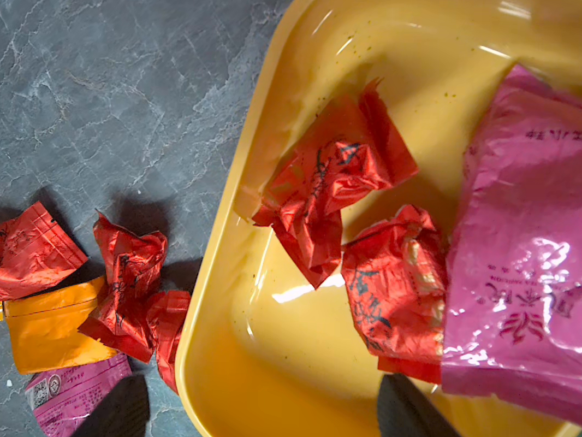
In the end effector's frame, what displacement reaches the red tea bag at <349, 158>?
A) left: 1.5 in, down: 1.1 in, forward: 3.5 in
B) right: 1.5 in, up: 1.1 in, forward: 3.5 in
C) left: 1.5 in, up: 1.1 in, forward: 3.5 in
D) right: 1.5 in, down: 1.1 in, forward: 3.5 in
B

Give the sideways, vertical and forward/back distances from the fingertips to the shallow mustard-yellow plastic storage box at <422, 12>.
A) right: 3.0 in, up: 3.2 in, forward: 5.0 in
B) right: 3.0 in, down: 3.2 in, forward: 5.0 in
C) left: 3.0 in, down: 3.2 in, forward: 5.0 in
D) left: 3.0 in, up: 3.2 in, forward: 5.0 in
A

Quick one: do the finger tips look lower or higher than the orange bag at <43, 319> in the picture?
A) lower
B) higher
A

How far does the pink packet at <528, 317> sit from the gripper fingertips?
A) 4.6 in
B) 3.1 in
A

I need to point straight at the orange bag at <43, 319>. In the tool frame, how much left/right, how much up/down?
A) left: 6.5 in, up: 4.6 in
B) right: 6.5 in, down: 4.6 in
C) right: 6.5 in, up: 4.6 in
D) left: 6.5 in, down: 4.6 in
D

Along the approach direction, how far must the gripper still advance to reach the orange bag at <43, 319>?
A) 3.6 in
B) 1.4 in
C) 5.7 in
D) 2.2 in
C

